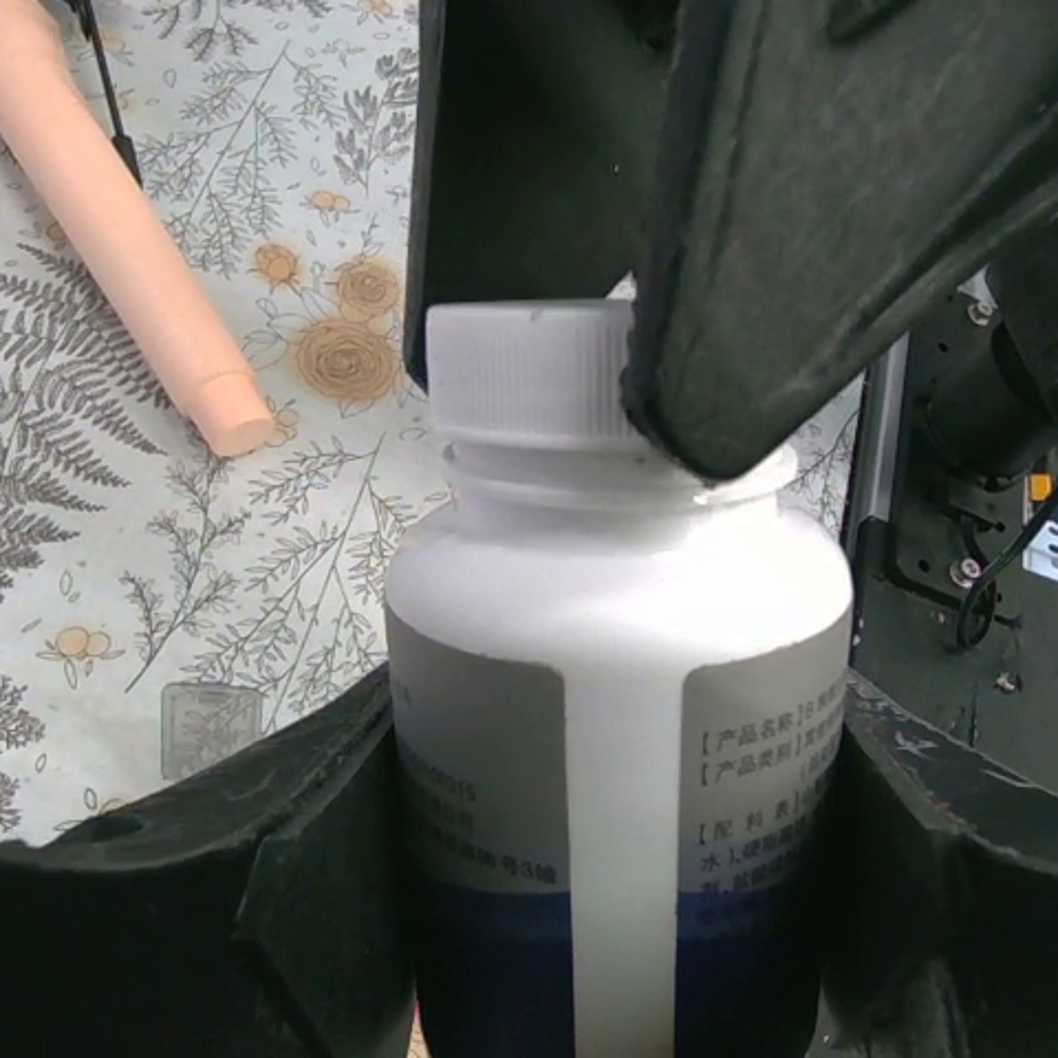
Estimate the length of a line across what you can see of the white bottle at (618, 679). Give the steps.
True span: about 4.5 cm
Edges: (391, 679), (843, 679)
Span in the image = 843 - 391 = 452 px
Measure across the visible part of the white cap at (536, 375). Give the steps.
True span: about 1.2 cm
Edges: (535, 304), (539, 449)
Span in the image = sqrt((539 - 535)^2 + (449 - 304)^2) = 145 px
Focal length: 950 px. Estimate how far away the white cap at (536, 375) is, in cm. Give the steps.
Distance from the camera = focal length * true span / span in the image = 950 * 1.2 / 145 = 7.9 cm
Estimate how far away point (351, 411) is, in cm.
38.9
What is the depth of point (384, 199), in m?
0.444
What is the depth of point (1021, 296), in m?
0.395
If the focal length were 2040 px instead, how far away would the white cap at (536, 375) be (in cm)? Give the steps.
Distance from the camera = focal length * true span / span in the image = 2040 * 1.2 / 145 = 16.9 cm
